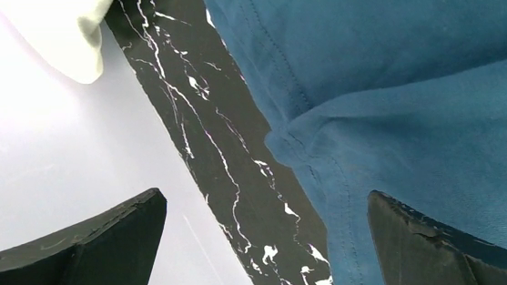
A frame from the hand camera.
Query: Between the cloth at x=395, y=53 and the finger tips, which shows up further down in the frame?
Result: the finger tips
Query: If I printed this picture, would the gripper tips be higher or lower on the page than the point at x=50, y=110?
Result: lower
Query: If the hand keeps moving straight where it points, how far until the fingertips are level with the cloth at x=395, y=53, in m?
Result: approximately 0.050 m
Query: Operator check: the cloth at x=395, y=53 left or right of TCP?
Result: right
